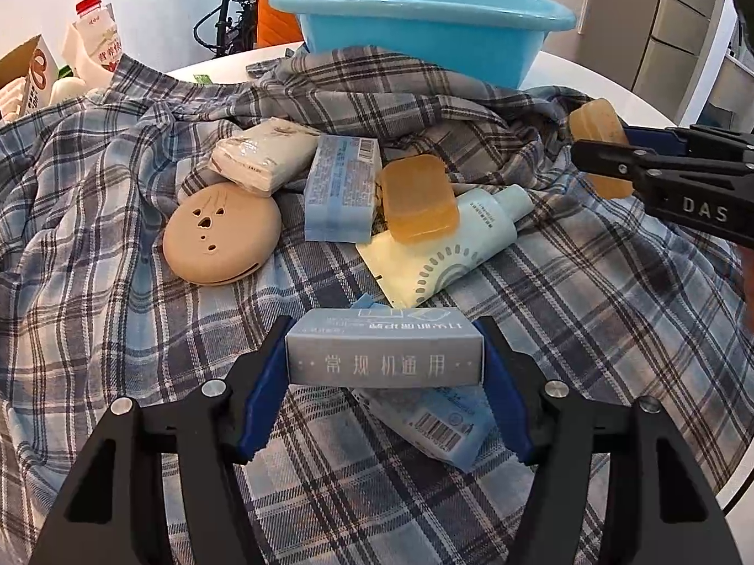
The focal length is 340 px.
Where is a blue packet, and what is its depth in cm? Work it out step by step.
Position in the image: (342, 186)
Edges: (305, 186), (376, 192)
Size in the image = sqrt((376 - 305)^2 + (192 - 186)^2) = 71 px
True size ≈ 4.4 cm
Distance = focal length * true size / size in the image = 340 * 4.4 / 71 = 21.1 cm
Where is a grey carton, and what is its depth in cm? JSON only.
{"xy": [385, 352], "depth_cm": 10.0}
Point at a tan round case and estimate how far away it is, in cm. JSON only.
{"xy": [218, 232], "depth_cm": 19.3}
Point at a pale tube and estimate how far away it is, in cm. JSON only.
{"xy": [445, 246], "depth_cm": 19.1}
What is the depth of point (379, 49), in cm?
21.8
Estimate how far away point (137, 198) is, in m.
0.203
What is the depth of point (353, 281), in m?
0.193
